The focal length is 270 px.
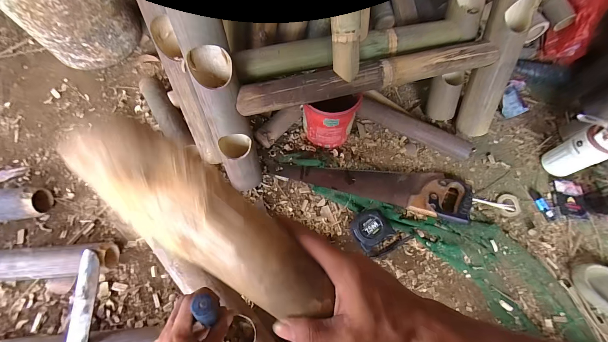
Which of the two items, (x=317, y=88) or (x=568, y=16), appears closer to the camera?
(x=317, y=88)

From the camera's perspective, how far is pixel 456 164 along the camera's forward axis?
71.8cm

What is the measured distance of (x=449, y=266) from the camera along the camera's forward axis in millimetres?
618

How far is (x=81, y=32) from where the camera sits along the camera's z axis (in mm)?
699

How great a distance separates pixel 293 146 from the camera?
0.714 metres

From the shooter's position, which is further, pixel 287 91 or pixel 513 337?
pixel 287 91

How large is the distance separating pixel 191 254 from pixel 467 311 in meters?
0.626

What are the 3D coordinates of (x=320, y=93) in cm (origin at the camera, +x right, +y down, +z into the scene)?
(3.3, -15.7, 54.3)

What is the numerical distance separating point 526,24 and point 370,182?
46.6cm

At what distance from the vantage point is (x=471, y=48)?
55.8 cm

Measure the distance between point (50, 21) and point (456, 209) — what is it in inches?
42.59

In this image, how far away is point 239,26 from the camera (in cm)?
67.2

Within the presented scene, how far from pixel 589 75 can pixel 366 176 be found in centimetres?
76.0

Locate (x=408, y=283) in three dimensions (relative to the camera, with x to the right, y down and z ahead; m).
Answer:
(0.236, 0.256, 0.608)

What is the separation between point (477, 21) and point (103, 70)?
3.319 ft

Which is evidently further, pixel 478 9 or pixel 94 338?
pixel 478 9

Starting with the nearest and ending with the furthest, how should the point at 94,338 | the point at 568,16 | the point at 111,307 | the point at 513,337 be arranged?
the point at 513,337 < the point at 94,338 < the point at 111,307 < the point at 568,16

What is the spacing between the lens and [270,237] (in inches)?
8.99

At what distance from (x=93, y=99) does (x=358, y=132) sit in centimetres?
76.8

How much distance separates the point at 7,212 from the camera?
2.044ft

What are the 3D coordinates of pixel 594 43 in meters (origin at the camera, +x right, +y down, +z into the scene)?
(0.881, -0.388, 0.813)

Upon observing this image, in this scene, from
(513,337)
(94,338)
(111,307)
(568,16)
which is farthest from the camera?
(568,16)

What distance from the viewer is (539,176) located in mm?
702
